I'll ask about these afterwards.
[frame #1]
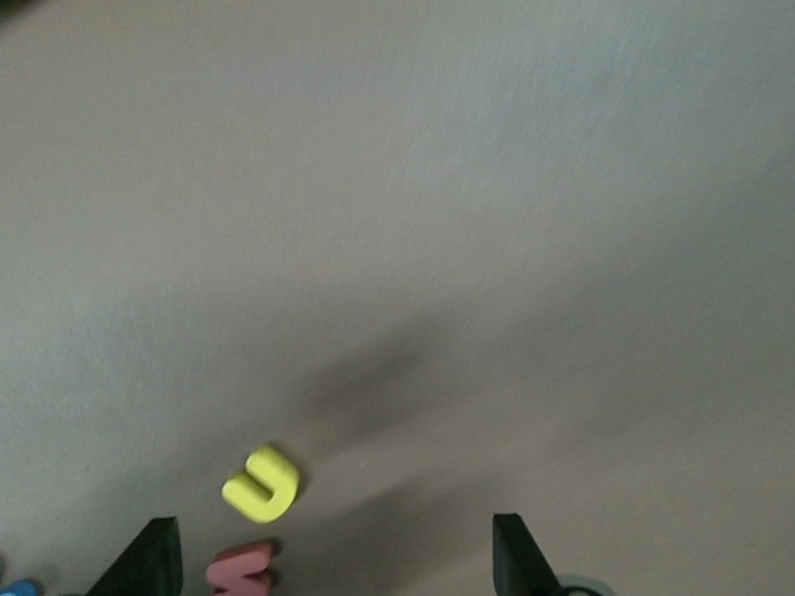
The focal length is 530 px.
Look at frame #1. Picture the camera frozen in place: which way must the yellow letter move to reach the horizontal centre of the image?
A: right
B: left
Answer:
A
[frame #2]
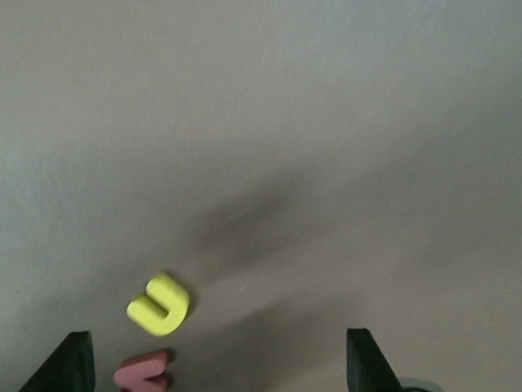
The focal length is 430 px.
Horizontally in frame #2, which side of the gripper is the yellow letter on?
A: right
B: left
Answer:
B
